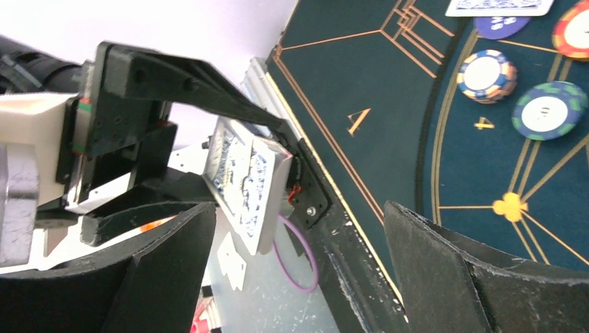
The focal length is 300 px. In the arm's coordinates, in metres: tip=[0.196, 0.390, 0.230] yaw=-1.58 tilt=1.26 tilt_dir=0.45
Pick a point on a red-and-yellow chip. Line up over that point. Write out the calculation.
Red-and-yellow chip: at (571, 29)
Going straight down, the gripper lands at: (485, 228)
Gap right in the picture ≈ 0.086 m
Gap up in the picture ≈ 0.138 m
Picture right, in the arm's axes = (cos(yaw), sin(yaw)) = (cos(-1.58), sin(-1.58)) = (-0.009, -1.000)
Picture up, in the arm's axes = (-sin(yaw), cos(yaw)) = (1.000, -0.009)
Move = gap right × picture right + gap up × picture up = 0.086 × (-0.009, -1.000) + 0.138 × (1.000, -0.009) = (0.137, -0.087) m
Target = tip + move = (0.196, 0.390) + (0.137, -0.087) = (0.333, 0.303) m
Distance to move = √(0.137² + (-0.087)²) = 0.162 m
Lined up before moving (within 0.02 m)? 0.162 ≥ 0.02, so no
